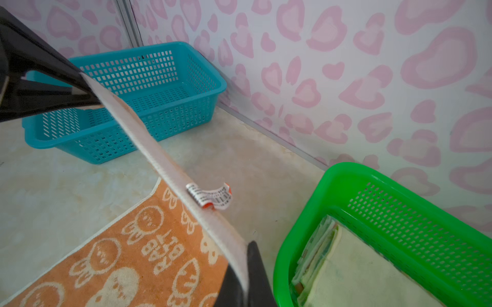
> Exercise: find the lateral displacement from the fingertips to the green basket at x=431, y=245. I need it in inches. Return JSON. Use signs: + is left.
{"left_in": -12.2}
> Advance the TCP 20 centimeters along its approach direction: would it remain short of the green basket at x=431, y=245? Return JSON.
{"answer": false}
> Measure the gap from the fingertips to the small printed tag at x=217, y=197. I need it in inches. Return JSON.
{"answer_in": 1.3}
